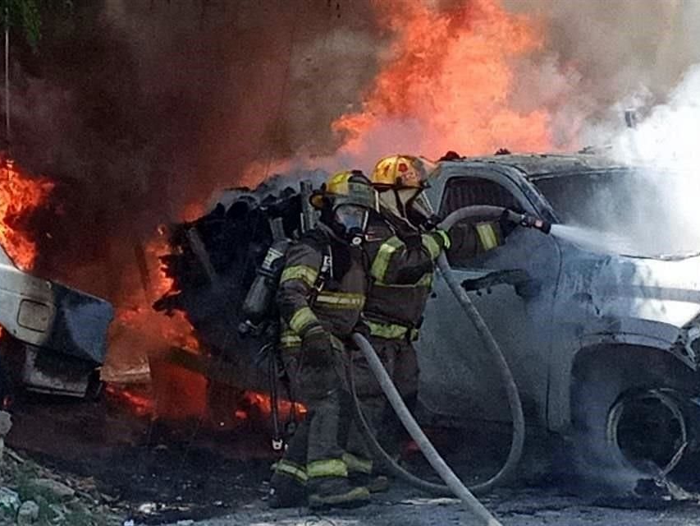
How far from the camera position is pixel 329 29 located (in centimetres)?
2921

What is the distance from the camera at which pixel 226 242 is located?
19031 mm

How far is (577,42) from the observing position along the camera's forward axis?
3490 centimetres

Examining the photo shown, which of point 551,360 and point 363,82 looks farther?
point 363,82

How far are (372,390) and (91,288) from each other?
8.54 metres

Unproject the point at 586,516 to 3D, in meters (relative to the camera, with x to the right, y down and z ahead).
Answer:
(1.27, 1.36, 14.26)

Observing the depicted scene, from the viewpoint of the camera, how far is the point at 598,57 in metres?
35.5

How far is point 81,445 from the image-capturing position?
1782 cm

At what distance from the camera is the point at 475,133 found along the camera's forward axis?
28.4 m

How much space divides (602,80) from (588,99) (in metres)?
1.10

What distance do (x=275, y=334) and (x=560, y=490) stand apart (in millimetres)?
1920

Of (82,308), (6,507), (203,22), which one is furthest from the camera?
(203,22)

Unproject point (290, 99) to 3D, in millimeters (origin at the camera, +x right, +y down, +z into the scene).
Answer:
(-669, -1828, 29617)

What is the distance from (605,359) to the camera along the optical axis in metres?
15.1

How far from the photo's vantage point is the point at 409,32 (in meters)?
29.7

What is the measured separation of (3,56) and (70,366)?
806 centimetres

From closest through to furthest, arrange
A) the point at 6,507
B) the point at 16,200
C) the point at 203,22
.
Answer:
the point at 6,507 → the point at 16,200 → the point at 203,22

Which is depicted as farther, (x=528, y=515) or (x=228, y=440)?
(x=228, y=440)

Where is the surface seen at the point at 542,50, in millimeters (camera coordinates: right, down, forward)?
(2415, -2656, 33212)

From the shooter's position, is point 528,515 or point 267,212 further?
point 267,212

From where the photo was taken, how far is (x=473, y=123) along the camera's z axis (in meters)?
29.1

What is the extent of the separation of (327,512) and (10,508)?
2016mm

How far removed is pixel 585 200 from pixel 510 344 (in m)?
1.25
